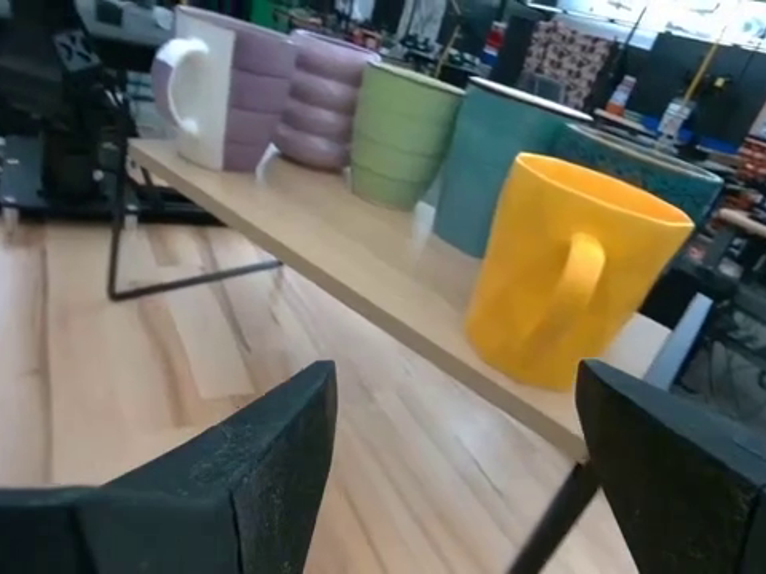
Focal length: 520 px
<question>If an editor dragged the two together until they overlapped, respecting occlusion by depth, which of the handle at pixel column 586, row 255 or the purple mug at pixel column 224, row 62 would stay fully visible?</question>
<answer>The handle</answer>
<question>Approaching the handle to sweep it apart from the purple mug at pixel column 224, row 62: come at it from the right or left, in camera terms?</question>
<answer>Left</answer>
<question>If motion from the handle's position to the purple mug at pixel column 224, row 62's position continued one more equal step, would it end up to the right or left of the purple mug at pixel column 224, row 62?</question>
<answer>Left</answer>
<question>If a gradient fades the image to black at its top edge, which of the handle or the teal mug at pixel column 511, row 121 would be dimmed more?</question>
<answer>The teal mug</answer>
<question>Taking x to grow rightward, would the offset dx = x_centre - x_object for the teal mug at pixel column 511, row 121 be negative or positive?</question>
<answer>Negative</answer>
